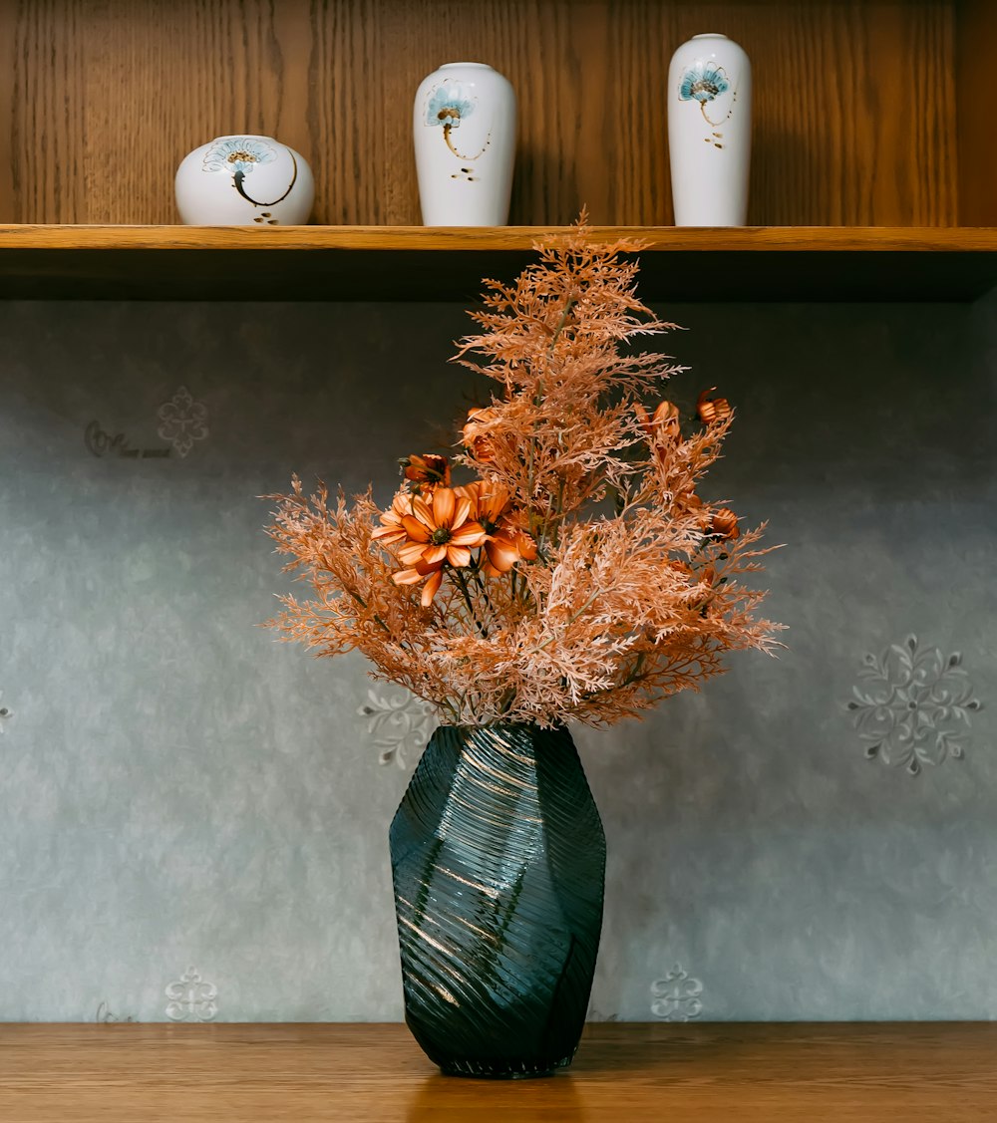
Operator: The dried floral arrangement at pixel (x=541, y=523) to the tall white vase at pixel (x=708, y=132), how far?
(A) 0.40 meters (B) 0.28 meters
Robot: A
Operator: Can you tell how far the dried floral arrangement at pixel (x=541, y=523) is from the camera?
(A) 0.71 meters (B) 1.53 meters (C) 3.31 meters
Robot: B
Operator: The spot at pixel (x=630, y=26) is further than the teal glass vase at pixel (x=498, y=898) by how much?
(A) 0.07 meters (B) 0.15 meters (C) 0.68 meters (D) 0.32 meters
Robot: D
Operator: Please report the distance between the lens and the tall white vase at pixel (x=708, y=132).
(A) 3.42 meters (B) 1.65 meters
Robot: B
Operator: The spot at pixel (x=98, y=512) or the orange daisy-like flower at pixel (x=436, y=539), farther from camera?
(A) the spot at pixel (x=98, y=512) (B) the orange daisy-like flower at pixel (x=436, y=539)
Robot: A
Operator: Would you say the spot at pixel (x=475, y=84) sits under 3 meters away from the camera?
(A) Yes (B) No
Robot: A
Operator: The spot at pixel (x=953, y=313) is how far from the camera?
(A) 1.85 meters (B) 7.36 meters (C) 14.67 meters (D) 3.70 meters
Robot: A
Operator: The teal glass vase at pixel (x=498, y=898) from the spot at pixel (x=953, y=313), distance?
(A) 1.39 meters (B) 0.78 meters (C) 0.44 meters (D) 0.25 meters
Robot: B
